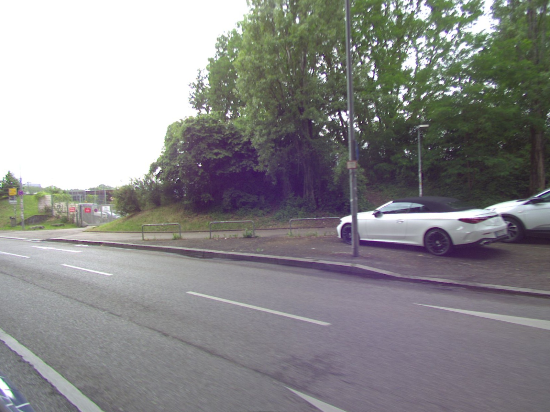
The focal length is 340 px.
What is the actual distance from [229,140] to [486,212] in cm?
1356

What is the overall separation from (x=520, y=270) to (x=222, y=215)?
49.3 ft

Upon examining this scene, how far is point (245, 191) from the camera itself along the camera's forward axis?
2022 centimetres

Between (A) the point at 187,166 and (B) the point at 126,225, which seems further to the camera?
(B) the point at 126,225

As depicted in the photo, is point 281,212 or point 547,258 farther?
point 281,212

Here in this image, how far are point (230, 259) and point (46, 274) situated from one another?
4.89m

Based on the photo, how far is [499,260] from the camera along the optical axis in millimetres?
7850

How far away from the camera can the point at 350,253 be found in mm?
9309

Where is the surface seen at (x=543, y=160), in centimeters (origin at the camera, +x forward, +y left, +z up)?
(1682, -1290, 213)

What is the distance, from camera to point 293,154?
18939 millimetres

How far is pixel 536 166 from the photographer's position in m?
17.1

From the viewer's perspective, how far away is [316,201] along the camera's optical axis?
1899 cm

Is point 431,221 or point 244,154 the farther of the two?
point 244,154

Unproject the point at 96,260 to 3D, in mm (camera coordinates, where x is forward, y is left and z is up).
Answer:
(11200, 5896, -1736)

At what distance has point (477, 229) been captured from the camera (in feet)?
26.4

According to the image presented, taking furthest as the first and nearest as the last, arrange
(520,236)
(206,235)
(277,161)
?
(277,161) > (206,235) > (520,236)

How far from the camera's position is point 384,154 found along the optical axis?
70.6 feet

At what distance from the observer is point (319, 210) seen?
18.7m

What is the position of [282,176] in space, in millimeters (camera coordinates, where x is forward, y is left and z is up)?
(21569, -423, 1774)

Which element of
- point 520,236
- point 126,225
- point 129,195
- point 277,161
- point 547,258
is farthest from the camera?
point 129,195

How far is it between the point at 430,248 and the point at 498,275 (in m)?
2.58

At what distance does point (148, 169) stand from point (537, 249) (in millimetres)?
19287

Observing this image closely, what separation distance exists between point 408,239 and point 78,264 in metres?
9.66
